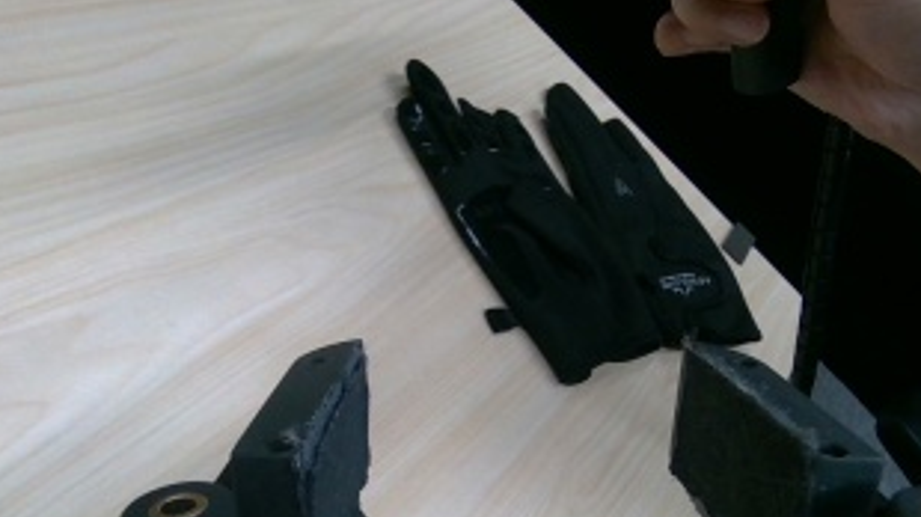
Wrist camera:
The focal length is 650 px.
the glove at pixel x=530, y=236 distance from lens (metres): 0.37
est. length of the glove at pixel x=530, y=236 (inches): 8
